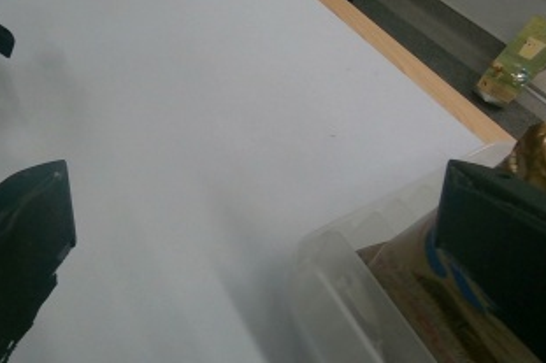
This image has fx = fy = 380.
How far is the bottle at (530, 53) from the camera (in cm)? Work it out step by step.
Physical span ≈ 12.5 cm
Edges: (514, 39), (544, 66)
Apparent span = √((544 − 514)² + (66 − 39)²) = 40 px
Distance = focal length × physical span ÷ apparent span = 380 × 12.5 ÷ 40 = 118.8 cm
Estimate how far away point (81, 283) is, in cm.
26.5
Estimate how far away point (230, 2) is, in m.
0.472
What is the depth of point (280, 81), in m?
0.398
